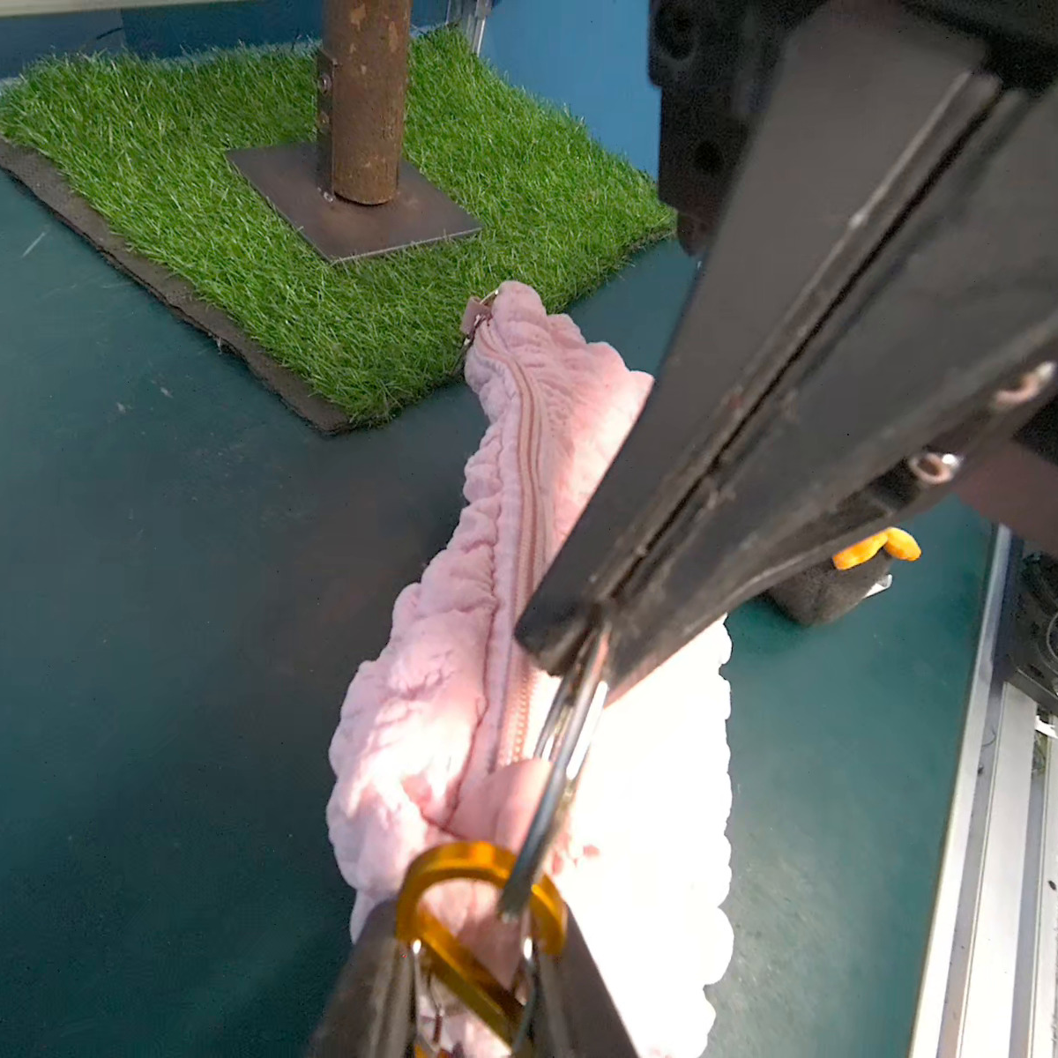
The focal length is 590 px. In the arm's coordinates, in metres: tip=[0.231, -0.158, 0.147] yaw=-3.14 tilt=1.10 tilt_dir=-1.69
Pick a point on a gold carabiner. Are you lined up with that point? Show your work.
Gold carabiner: at (476, 861)
Going straight down, the gripper lands at: (481, 901)
Gap right in the picture ≈ -0.004 m
Gap up in the picture ≈ 0.003 m
Picture right, in the arm's axes = (cos(yaw), sin(yaw)) = (cos(-3.14), sin(-3.14)) = (-1.000, -0.002)
Picture up, in the arm's axes = (-sin(yaw), cos(yaw)) = (0.002, -1.000)
Move = gap right * picture right + gap up * picture up = -0.004 * (-1.000, -0.002) + 0.003 * (0.002, -1.000) = (0.004, -0.003) m
New position = tip + move = (0.231, -0.158) + (0.004, -0.003) = (0.235, -0.161) m
Length of the move = sqrt(0.004^2 + (-0.003)^2) = 0.005 m
Lined up (within 0.02 m)? 0.005 < 0.02, so yes
